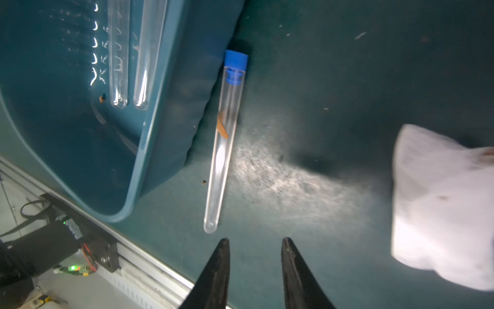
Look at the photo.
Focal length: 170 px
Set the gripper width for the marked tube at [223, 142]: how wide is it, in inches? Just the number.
0.7
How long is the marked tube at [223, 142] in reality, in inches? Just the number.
6.7
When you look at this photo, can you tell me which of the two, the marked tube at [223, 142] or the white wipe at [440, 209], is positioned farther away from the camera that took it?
marked tube
